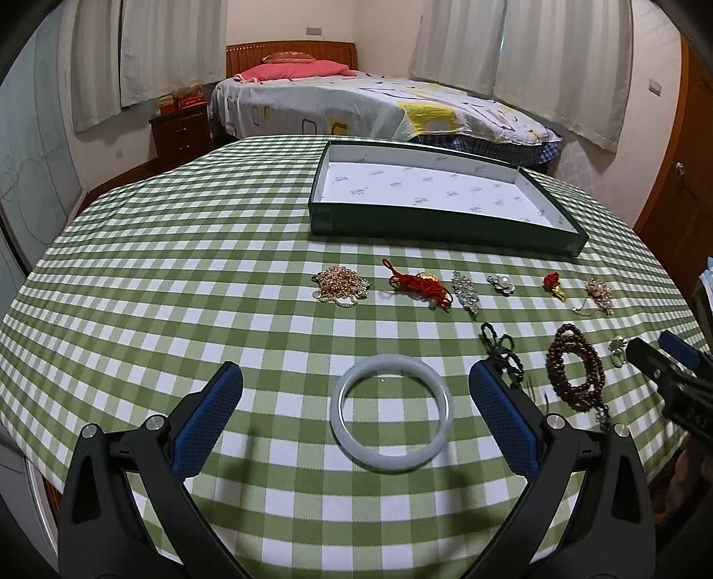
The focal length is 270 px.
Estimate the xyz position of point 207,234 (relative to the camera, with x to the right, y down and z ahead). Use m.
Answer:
(-0.156, -0.055, 0.252)

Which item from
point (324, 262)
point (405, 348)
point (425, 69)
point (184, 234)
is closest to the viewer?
point (405, 348)

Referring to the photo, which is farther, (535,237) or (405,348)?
(535,237)

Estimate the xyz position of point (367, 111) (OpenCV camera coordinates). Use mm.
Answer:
(29, -469, 624)

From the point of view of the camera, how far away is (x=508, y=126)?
3.116 feet

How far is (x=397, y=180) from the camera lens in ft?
1.174

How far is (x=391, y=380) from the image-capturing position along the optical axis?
158 millimetres

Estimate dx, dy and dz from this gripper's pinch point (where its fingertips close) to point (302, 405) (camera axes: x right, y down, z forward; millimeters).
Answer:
(-31, 32, 13)

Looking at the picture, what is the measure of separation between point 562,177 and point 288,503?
2047 millimetres

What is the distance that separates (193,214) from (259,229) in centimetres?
10.3

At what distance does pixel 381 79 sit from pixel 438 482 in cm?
223.3

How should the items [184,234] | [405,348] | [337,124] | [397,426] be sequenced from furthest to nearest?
[337,124]
[184,234]
[405,348]
[397,426]

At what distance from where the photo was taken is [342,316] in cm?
19.1

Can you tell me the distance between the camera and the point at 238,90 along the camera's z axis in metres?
1.279

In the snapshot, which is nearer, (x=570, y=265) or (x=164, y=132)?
(x=570, y=265)

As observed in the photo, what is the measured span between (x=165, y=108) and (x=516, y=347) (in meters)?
2.412

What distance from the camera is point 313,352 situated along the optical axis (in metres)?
0.169

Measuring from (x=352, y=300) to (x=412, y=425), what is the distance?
0.323 feet

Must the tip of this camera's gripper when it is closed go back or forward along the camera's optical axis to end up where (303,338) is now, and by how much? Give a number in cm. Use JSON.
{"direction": "forward", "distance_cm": 4.6}

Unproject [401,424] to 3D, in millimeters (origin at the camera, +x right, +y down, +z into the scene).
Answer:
(25, 77, 139)

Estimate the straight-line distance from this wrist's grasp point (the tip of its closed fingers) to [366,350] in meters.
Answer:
0.043

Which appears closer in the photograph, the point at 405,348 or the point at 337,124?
the point at 405,348

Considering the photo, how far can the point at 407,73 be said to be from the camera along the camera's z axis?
187.9 cm

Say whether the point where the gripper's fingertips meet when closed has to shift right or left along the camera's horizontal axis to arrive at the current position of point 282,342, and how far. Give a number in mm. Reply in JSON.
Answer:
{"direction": "left", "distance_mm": 48}

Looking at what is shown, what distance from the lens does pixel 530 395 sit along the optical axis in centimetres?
14.9

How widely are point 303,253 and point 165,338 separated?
137 mm

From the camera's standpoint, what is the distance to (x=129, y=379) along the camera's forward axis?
13.5 cm
